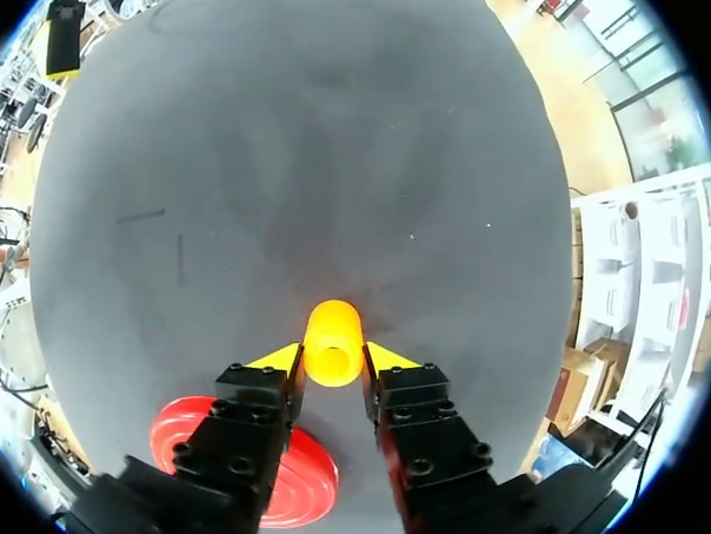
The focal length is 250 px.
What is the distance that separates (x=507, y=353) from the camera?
6.32 inches

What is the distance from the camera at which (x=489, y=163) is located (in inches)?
5.96

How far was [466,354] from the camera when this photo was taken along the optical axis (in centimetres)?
15.7

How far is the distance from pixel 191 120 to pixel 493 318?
0.266m

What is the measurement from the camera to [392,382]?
8.1 centimetres

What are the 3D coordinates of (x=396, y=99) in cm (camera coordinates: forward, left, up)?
(14.3, -3.0, 11.6)

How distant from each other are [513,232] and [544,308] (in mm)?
72

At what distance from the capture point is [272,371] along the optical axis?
8.2 centimetres

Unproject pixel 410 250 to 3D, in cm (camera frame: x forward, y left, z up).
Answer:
(15.0, -3.3, 1.0)

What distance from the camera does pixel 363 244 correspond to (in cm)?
14.7

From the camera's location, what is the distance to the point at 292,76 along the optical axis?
5.35 inches

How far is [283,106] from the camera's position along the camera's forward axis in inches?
5.40

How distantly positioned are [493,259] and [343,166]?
0.119 meters

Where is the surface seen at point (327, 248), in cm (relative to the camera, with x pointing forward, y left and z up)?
(14.5, 1.6, 1.1)

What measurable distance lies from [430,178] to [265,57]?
0.521ft

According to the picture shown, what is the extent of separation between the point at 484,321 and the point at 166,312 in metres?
0.225

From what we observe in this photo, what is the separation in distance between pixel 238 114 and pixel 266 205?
7.3 centimetres

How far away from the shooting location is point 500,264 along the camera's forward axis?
156 mm
